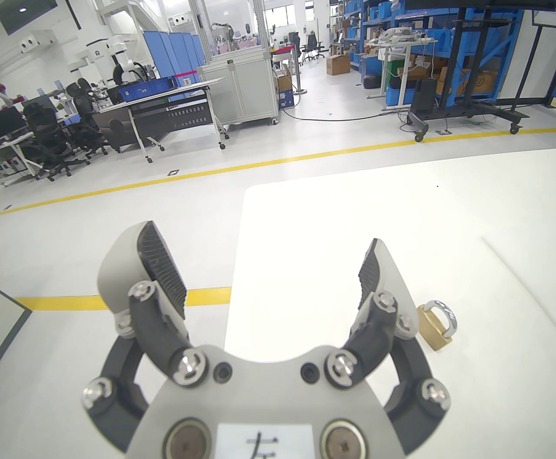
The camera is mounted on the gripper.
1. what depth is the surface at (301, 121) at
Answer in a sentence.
I'd say 2.88 meters.
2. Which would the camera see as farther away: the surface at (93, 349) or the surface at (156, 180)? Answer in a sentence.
The surface at (156, 180) sits farther back.
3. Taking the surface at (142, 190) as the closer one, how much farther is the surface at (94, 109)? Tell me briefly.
Roughly 0.88 meters.
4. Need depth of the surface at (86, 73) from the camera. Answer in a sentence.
I'd estimate 3.13 meters.
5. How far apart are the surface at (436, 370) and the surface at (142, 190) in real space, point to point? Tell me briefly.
Somewhere around 2.61 meters.
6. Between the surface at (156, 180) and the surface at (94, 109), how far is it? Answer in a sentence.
They're about 2.16 meters apart.
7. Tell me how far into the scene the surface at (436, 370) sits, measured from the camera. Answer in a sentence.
I'd estimate 0.22 meters.
